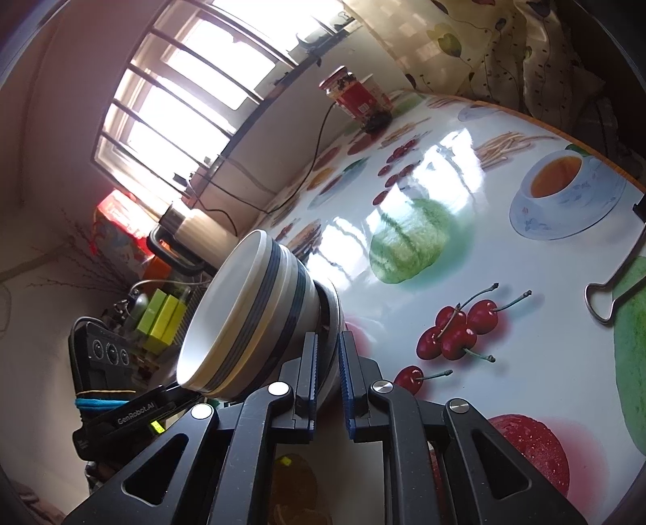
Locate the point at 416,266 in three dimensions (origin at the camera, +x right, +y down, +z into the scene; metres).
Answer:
(0.063, -0.005, 0.160)

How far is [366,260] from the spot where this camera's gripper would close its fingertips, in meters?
0.097

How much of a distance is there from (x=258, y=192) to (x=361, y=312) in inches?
25.92

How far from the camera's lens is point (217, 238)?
605 millimetres

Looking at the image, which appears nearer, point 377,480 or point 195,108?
point 377,480

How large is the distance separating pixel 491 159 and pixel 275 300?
189 mm

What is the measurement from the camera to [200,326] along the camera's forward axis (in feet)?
0.582

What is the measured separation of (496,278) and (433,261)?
1.87 inches

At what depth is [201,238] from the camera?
1.898 ft

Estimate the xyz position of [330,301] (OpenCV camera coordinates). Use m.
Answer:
(0.004, 0.015, 0.143)

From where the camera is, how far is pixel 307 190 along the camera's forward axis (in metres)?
0.485

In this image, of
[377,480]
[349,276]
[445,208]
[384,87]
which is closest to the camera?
[377,480]

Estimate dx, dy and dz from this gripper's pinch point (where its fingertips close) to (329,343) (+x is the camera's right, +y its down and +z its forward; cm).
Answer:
(0.3, 0.0, -0.1)

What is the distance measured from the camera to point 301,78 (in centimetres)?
49.2

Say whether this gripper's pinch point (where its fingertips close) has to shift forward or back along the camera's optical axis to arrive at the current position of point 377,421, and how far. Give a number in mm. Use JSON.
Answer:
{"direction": "back", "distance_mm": 62}

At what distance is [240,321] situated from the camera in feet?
0.332

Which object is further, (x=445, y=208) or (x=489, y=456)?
(x=445, y=208)

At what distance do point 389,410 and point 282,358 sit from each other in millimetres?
64

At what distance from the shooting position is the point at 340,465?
0.363ft

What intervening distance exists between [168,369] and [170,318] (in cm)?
17.1

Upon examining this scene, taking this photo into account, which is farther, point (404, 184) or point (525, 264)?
point (404, 184)

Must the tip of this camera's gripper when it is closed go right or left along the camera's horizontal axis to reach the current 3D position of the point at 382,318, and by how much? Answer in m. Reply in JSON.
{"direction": "right", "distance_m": 0.038}

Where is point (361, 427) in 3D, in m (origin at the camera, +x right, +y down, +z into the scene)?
(0.012, 0.047, 0.065)

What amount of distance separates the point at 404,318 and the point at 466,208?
89 mm

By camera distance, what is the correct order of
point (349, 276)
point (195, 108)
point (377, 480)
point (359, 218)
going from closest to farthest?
point (377, 480), point (349, 276), point (359, 218), point (195, 108)

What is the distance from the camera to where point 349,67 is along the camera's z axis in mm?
460

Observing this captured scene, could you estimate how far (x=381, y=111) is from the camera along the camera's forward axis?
1.190ft
